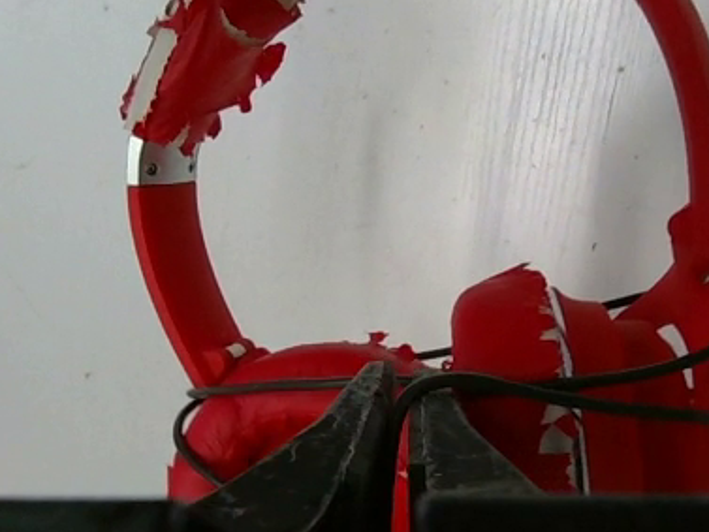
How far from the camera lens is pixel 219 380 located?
21.1 centimetres

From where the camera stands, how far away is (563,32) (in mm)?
296

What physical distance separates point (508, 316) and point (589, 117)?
0.512ft

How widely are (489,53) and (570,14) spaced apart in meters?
0.040

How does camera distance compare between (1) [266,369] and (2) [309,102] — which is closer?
(1) [266,369]

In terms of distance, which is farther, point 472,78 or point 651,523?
point 472,78

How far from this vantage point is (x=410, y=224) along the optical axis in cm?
35.8

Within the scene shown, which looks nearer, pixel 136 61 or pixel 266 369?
pixel 266 369

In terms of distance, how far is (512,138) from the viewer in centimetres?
31.6

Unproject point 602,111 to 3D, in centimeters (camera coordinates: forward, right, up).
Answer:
(28.8, 9.9, 6.1)

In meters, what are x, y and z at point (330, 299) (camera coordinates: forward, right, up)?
(0.399, -0.012, -0.018)

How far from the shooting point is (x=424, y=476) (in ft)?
0.286

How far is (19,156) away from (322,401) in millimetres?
507

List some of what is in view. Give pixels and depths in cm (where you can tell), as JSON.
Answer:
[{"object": "thin dark cord", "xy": [670, 406]}, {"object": "red headphones", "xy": [615, 453], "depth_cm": 14.9}]

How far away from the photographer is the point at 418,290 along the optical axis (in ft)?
1.178

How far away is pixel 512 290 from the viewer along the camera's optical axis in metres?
0.172

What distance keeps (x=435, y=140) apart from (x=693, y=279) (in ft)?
0.645

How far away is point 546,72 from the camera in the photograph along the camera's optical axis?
303 millimetres
